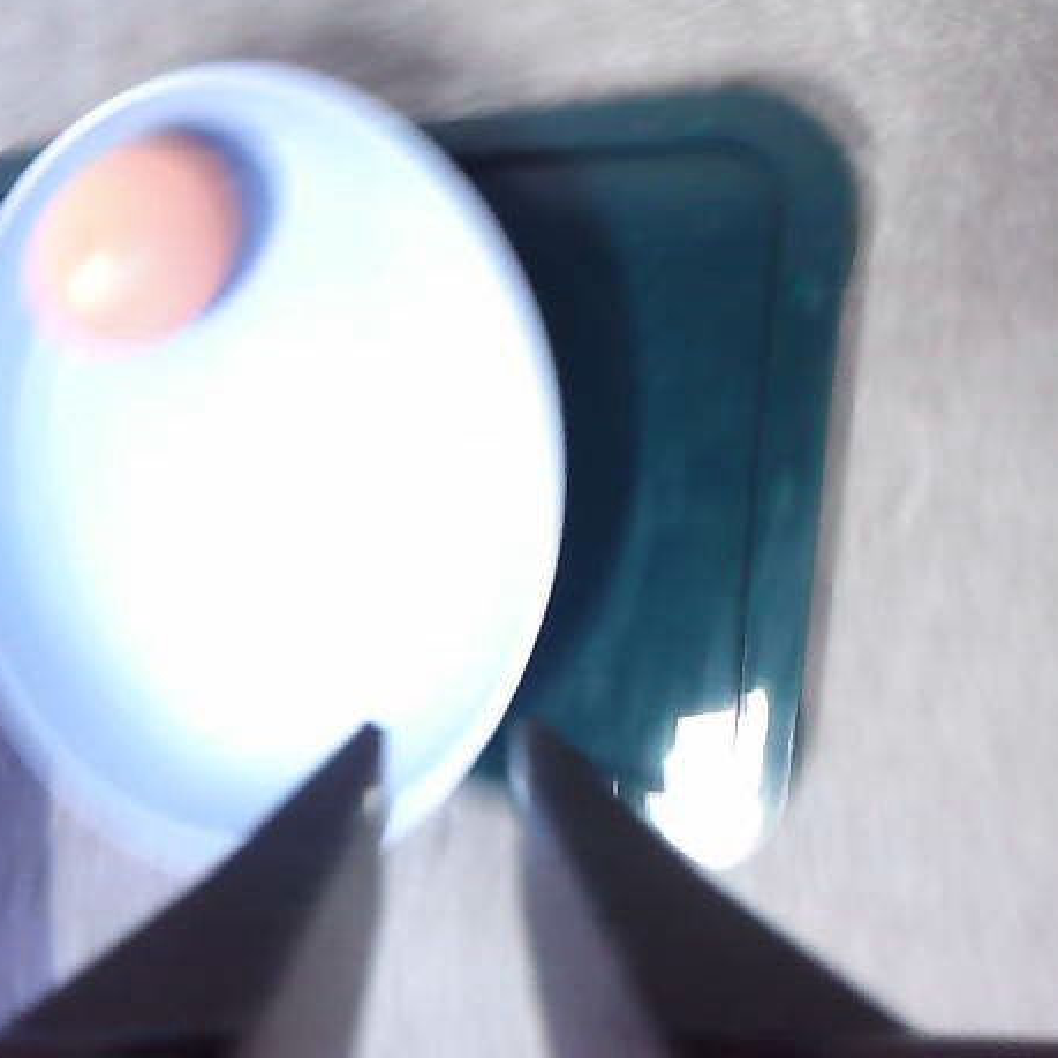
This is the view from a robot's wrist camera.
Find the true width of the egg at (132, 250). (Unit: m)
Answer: Somewhere near 0.049 m.
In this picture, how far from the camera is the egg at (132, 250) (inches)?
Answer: 9.8 in.
